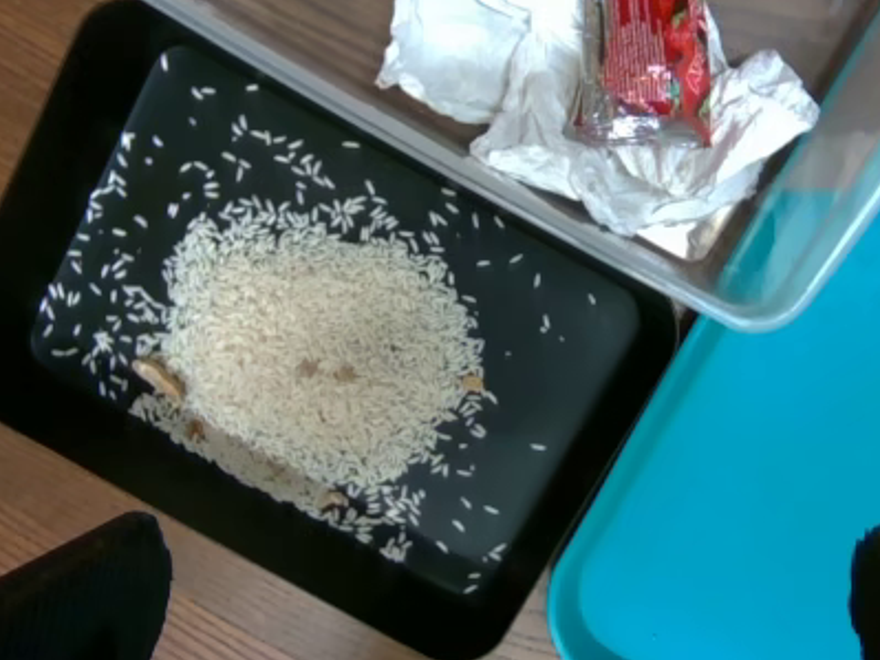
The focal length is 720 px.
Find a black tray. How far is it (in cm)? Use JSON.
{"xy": [420, 610], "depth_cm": 33.2}
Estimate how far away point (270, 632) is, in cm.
35.1
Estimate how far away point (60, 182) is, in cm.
31.0
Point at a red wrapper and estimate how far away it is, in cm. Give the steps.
Position in the image: (647, 84)
Endpoints: (586, 21), (705, 25)
Size in the image = √((705 - 586)² + (25 - 21)²) = 119 px
Real size ≈ 4.4 cm
Distance = focal length × real size / size in the image = 720 × 4.4 / 119 = 26.6 cm
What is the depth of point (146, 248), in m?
0.326
